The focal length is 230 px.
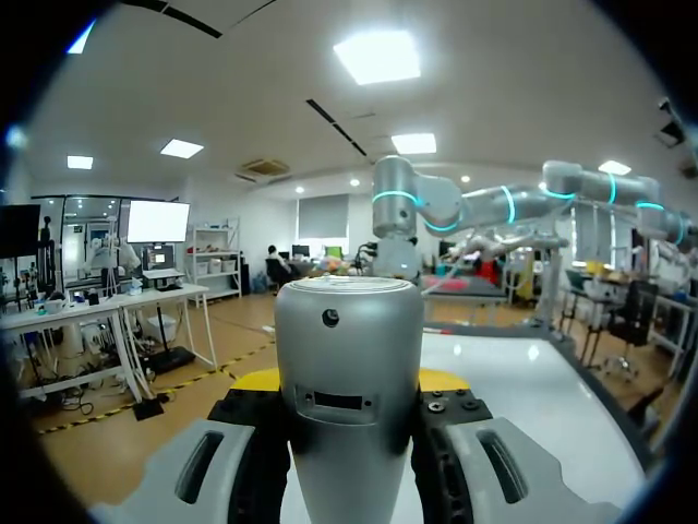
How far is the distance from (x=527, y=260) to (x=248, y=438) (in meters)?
4.54

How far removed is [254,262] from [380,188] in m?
5.22

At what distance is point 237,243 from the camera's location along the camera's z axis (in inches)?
180.40

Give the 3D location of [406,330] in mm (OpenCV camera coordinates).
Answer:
(17, 19, 72)

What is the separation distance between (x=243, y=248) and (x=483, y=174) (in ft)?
17.34

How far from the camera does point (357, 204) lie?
5.10 m

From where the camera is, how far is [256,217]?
16.715 ft

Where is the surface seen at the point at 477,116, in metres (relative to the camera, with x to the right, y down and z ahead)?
(1.441, -1.811, 1.988)

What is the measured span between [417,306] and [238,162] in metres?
4.33

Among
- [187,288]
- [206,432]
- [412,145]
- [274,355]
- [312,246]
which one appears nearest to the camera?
[206,432]

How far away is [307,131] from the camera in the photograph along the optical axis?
8.673 feet

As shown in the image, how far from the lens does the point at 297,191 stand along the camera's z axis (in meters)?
5.15

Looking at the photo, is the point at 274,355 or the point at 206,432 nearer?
the point at 206,432

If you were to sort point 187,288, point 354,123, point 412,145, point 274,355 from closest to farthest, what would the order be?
point 187,288, point 274,355, point 354,123, point 412,145

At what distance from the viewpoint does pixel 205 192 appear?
3925mm

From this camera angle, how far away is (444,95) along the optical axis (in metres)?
1.74

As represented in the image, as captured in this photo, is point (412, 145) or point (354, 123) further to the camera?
point (412, 145)

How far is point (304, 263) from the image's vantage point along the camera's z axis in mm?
5168

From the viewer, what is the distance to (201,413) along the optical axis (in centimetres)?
106.6

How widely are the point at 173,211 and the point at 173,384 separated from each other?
4.822ft

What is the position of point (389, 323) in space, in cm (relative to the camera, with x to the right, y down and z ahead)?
(1.1, 1.6, 6.8)

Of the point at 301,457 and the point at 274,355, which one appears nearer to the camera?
the point at 301,457

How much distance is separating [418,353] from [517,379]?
1.685 feet
